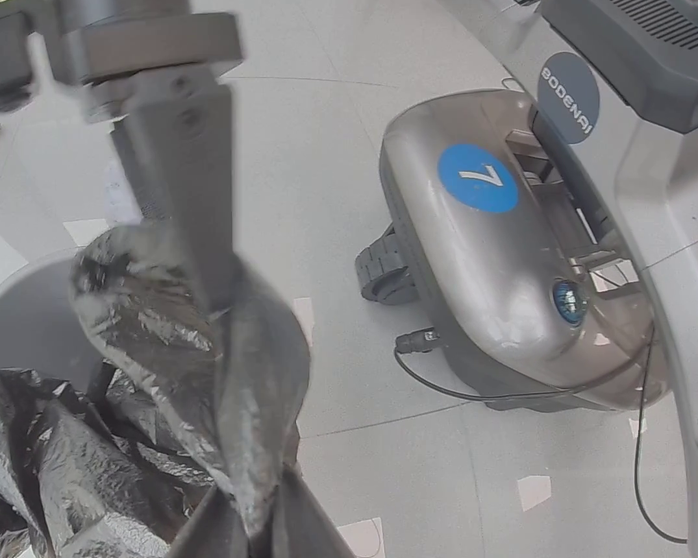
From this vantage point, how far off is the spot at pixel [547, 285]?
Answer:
Depth: 0.336 metres.
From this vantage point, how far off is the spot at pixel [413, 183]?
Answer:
Depth: 0.380 metres.
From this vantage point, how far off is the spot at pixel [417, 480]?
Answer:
Depth: 0.462 metres.
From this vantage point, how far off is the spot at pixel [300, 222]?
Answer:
Depth: 0.586 metres.
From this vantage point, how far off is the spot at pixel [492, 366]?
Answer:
Depth: 0.349 metres.
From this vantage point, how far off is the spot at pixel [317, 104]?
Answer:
Depth: 0.759 metres.
